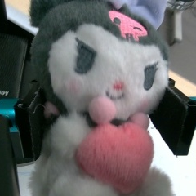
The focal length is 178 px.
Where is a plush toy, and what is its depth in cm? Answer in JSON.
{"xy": [100, 98], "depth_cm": 7.7}
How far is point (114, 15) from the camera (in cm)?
8.6
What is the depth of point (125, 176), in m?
0.068
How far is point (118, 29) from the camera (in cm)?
8.3
